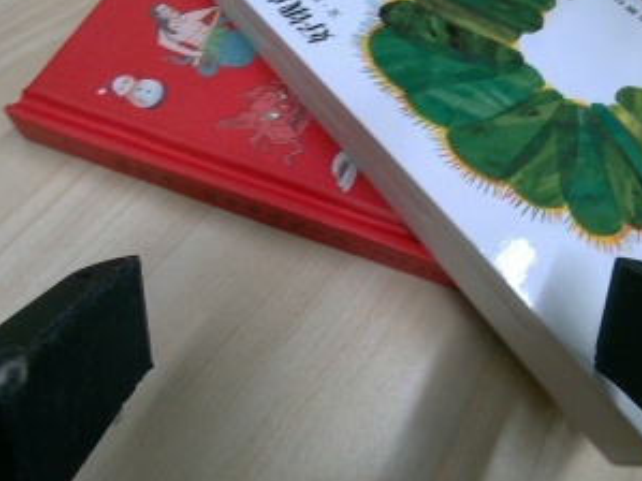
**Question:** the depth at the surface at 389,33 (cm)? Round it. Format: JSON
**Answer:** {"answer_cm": 13}

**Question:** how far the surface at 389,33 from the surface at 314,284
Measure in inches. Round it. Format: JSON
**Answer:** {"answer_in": 3}

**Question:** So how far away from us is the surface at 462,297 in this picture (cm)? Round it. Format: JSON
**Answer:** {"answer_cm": 13}

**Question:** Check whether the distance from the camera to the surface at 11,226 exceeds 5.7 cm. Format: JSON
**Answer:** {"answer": true}

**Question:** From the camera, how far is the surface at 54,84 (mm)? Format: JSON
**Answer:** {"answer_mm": 123}

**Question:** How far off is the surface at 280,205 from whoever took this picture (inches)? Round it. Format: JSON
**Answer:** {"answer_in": 5}

